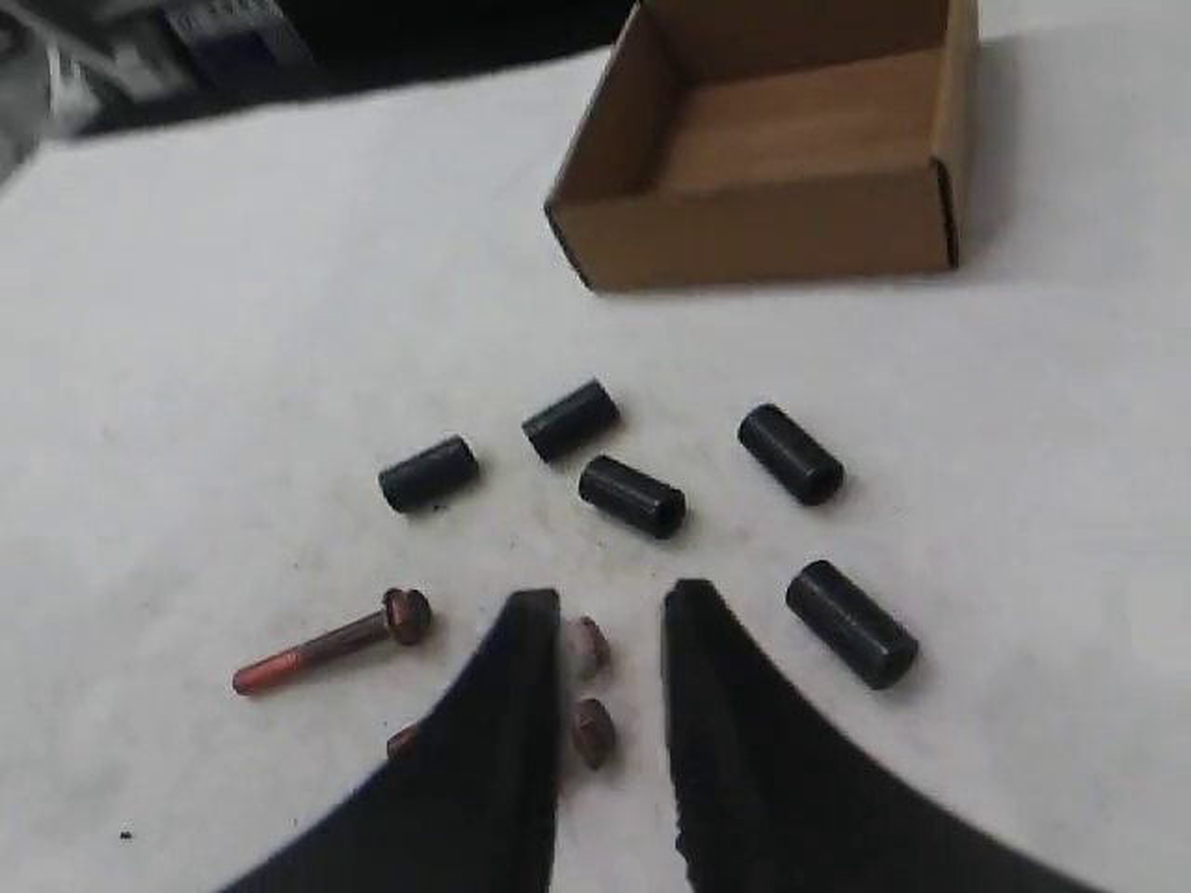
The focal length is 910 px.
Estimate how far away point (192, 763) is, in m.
0.292
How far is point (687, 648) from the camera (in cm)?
10.3
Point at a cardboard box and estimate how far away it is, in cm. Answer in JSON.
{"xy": [763, 138], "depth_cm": 40.1}
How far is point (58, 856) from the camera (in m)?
0.286
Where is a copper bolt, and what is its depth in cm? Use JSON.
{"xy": [402, 618], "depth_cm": 28.9}
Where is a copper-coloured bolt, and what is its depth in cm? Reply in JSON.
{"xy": [592, 730], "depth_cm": 25.0}
